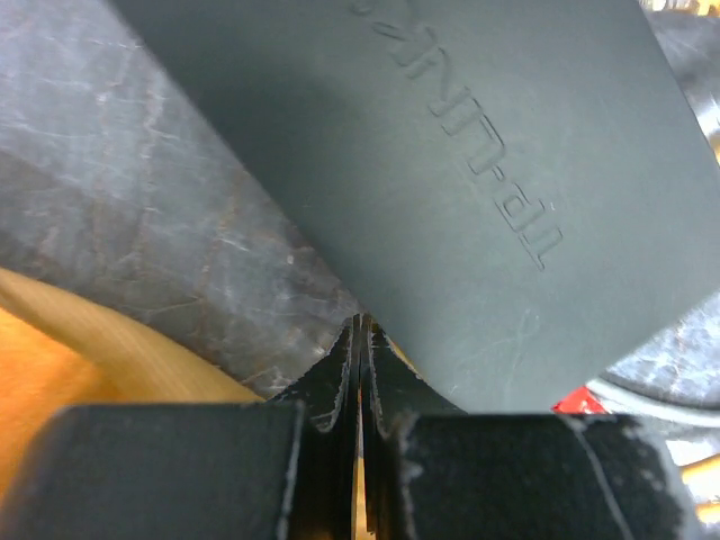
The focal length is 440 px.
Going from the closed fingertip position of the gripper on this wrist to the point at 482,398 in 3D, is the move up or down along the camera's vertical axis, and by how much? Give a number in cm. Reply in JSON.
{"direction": "down", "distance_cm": 2.0}

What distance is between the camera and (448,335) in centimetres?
12.6

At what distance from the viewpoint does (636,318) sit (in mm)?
130

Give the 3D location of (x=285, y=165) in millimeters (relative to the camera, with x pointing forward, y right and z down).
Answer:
(110, -20, -26)

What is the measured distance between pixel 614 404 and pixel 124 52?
0.218 m

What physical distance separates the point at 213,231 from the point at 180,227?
0.038ft

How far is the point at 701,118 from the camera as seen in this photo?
146 millimetres

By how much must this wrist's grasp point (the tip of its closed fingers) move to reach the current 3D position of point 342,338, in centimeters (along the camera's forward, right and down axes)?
(-2.6, -0.5, 0.0)

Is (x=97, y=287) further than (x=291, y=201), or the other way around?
(x=97, y=287)

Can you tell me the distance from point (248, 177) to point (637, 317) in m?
0.131

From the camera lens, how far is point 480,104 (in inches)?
4.30

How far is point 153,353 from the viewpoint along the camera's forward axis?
142mm

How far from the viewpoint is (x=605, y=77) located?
11.0 cm

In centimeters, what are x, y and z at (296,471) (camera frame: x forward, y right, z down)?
(3.3, -0.5, 1.5)

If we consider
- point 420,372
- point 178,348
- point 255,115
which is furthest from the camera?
point 178,348

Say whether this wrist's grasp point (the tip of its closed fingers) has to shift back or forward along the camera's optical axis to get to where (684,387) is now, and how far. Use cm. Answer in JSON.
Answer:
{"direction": "forward", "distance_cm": 2.5}

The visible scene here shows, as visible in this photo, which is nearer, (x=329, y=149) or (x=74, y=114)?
(x=329, y=149)

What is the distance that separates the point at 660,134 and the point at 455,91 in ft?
0.188

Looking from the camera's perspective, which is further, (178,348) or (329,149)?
(178,348)

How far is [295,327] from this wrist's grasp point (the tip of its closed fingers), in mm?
30

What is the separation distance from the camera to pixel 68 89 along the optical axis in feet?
0.467

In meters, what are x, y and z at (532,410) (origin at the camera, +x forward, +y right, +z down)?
(0.134, 0.051, 0.042)

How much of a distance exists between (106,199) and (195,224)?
0.032 metres

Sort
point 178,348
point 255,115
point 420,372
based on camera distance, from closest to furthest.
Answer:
point 255,115, point 420,372, point 178,348

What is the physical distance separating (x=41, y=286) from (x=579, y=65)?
172mm

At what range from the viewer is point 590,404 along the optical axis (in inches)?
6.84

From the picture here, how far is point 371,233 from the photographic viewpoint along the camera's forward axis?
0.381 ft
